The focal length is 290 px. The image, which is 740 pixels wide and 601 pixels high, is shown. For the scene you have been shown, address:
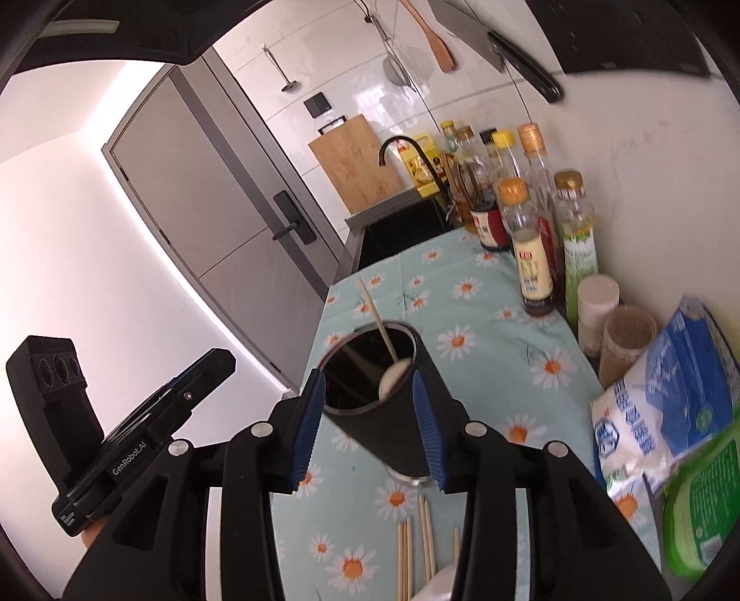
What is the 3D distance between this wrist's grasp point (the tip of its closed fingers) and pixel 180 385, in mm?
108

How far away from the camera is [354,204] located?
1144 millimetres

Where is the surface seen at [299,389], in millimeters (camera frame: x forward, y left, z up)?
(1938, 487, -591)

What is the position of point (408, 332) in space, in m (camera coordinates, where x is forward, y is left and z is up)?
(0.246, -0.036, -0.022)

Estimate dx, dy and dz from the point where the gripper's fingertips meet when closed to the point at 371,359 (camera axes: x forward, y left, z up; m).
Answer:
(0.160, -0.003, -0.018)

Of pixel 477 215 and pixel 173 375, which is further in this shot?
pixel 173 375

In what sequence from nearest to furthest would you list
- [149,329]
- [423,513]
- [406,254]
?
[423,513] → [406,254] → [149,329]

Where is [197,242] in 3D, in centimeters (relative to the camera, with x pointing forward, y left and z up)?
(130.8, 91.4, 34.8)

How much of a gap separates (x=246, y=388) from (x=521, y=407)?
1.727 m

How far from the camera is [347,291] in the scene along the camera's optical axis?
0.750 metres

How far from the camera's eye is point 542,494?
2.10 inches

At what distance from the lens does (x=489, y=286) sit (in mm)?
475

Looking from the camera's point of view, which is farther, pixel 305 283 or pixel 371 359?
pixel 305 283

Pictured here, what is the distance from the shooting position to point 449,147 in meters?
0.543

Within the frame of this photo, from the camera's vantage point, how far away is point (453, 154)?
1.781 feet

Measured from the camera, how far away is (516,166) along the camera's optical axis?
12.97 inches

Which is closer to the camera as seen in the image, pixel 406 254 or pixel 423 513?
pixel 423 513

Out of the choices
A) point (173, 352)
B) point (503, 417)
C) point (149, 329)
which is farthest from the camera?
point (173, 352)

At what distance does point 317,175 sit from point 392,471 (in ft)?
3.686

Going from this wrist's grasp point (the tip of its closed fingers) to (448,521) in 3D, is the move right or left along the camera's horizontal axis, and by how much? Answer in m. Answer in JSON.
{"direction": "right", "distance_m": 0.084}

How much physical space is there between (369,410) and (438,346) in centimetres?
26.5

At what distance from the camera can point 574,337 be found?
0.973 ft

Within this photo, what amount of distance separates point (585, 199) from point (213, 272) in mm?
1619

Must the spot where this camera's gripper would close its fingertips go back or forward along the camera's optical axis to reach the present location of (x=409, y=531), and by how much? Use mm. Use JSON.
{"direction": "forward", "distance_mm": 102}

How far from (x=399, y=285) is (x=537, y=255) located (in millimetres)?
353

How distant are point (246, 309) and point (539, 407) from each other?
1575mm

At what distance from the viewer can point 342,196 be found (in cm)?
112.5
